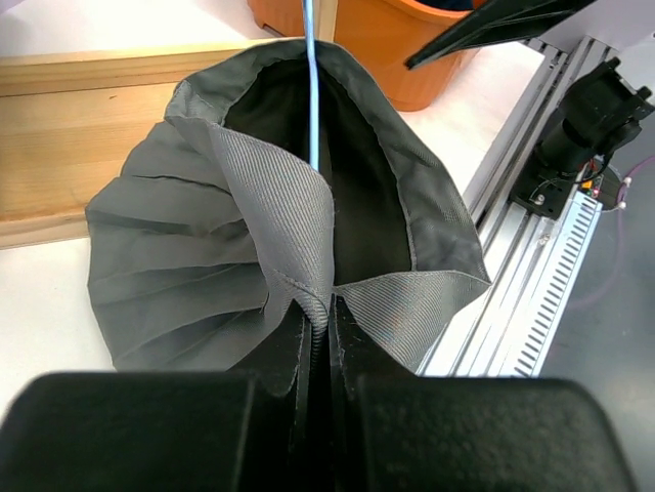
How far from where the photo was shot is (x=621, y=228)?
1.764ft

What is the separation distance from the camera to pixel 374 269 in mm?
238

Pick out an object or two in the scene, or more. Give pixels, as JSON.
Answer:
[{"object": "hanger wire", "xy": [313, 94]}]

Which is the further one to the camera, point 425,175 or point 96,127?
point 96,127

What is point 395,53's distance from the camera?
0.491 m

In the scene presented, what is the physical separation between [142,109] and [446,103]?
1.421 feet

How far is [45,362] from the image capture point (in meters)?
0.391

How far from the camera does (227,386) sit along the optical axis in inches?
1.34

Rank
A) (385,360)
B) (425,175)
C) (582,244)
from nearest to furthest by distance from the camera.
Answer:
(385,360), (425,175), (582,244)

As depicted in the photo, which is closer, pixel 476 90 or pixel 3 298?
pixel 3 298

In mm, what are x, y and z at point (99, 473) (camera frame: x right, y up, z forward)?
(-17, -17, 30)

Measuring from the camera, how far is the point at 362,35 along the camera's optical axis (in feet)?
1.639

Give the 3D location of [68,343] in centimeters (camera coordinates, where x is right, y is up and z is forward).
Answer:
(-26.4, -9.5, 40.0)

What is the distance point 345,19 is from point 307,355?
51.3 cm

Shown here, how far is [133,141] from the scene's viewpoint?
506mm

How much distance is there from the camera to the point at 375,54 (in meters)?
0.513

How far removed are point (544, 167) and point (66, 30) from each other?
28.11 inches

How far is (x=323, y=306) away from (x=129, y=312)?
0.274 meters
